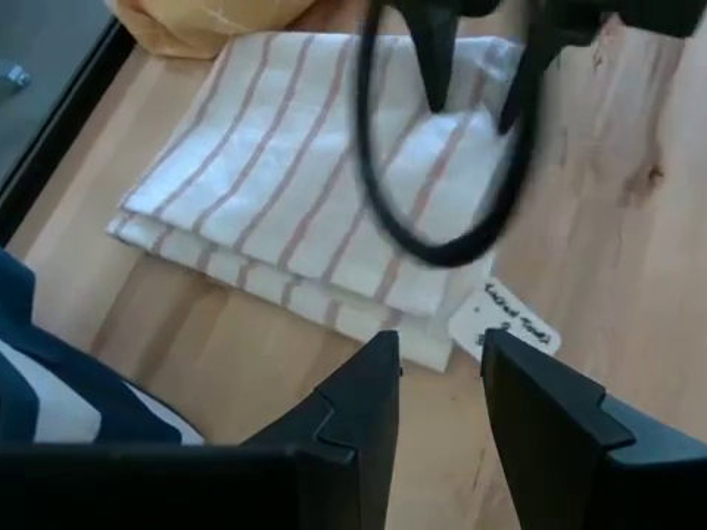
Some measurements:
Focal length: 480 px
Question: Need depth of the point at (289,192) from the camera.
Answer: I'd estimate 0.317m.

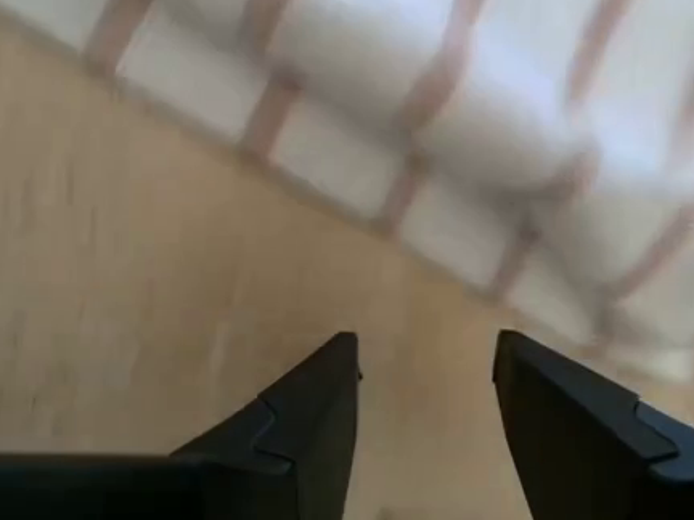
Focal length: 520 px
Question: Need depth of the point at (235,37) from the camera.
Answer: I'd estimate 0.107m.

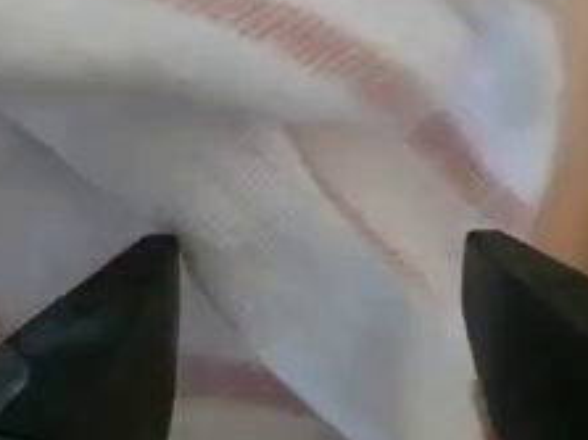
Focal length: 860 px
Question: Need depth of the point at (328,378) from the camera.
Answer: I'd estimate 0.125m.

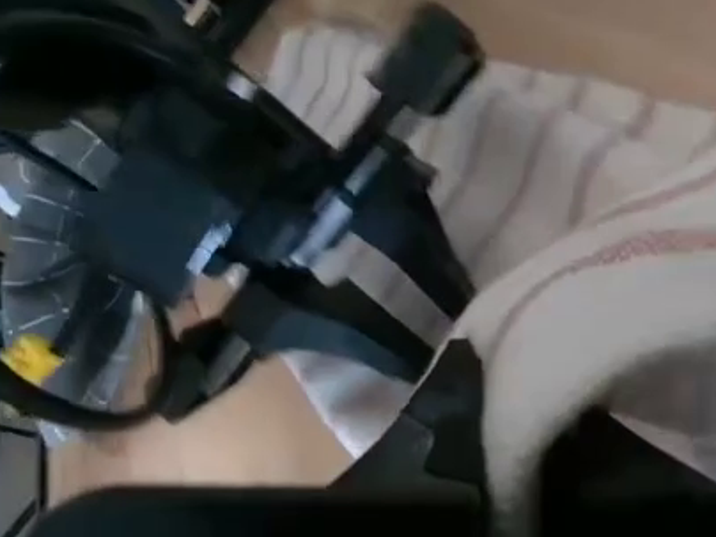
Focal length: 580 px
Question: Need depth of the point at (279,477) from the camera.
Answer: I'd estimate 0.279m.

